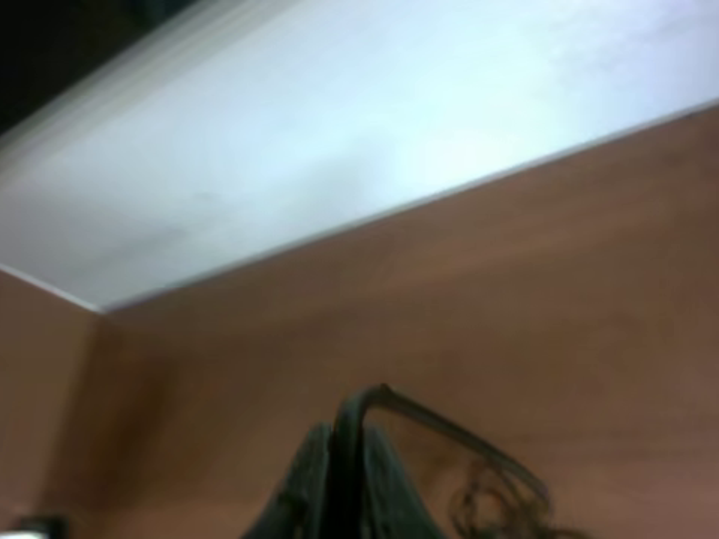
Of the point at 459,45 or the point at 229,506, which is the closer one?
the point at 459,45

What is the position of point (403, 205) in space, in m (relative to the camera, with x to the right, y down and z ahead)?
(0.072, -0.103, 0.793)

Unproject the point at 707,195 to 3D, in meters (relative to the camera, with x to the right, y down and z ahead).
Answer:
(0.402, -0.086, 0.562)

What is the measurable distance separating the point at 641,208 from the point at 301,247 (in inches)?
20.66

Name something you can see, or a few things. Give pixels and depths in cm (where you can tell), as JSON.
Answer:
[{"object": "white wall", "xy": [372, 135], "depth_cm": 67.0}, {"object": "cable strand", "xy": [456, 433]}]

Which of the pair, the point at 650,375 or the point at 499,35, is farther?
the point at 499,35

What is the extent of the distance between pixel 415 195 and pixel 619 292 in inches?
13.10

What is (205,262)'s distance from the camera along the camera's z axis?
946 millimetres

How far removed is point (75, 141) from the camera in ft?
2.25

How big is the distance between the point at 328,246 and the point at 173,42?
387mm

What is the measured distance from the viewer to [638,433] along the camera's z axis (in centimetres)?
48.3

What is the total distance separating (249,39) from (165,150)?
23.4 cm

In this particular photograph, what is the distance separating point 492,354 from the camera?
1.963 feet

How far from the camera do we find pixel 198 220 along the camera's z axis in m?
0.84

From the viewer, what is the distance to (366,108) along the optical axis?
0.63 m

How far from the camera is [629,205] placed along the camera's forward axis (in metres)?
0.60

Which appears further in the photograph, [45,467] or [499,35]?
[45,467]

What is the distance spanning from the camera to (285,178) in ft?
2.45
